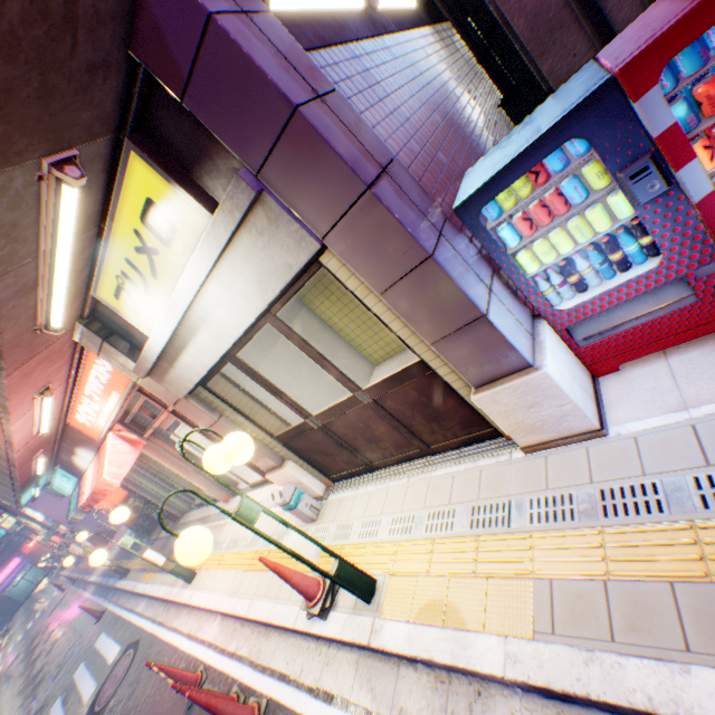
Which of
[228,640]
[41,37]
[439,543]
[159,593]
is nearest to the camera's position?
[41,37]

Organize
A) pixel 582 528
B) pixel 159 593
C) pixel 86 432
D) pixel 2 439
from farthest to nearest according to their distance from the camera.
pixel 159 593 → pixel 86 432 → pixel 2 439 → pixel 582 528

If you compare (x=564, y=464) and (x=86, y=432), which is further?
(x=86, y=432)

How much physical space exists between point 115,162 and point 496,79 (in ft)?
22.8

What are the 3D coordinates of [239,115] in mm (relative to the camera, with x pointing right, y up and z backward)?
(-716, 1469, -2172)

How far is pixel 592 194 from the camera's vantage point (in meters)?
2.50

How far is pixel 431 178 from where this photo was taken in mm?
3260

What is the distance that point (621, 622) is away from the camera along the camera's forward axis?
2062 mm

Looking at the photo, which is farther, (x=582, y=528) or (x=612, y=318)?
(x=612, y=318)

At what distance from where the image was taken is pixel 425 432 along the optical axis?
4.03 meters

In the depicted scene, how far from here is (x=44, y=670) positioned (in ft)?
43.9

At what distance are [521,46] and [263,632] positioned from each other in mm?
9433

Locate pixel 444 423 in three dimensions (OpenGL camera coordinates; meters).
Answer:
(0.92, -0.71, -3.82)

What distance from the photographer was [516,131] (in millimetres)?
2832

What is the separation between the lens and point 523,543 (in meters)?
2.79

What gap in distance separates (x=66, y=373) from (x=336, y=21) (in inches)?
238

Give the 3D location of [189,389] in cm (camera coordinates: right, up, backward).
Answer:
(-219, -42, -466)

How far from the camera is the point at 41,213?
2533 mm

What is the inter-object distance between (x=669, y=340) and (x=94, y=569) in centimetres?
2679

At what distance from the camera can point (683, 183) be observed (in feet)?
7.07

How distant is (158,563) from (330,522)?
183 inches

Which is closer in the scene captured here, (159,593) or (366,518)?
(366,518)

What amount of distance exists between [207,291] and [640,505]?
374 centimetres
